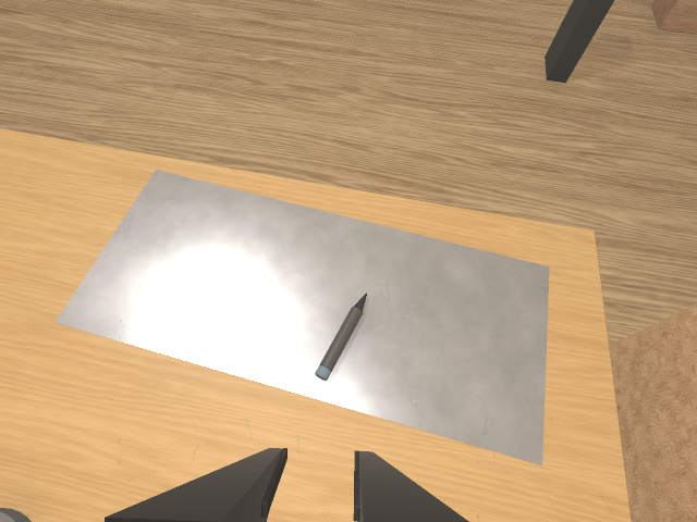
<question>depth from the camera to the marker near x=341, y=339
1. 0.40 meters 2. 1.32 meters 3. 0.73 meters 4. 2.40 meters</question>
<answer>1. 0.40 meters</answer>
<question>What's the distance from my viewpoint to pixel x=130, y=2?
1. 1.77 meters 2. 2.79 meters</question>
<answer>1. 1.77 meters</answer>
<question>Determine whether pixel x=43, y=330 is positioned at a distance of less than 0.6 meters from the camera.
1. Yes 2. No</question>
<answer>1. Yes</answer>
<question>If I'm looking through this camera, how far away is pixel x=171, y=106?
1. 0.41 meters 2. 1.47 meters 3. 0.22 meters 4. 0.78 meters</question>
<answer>2. 1.47 meters</answer>
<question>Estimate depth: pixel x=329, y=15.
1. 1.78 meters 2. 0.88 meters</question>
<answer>1. 1.78 meters</answer>
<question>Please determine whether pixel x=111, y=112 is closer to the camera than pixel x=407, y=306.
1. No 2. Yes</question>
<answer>1. No</answer>
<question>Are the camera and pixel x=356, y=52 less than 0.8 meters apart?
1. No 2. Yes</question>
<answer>1. No</answer>
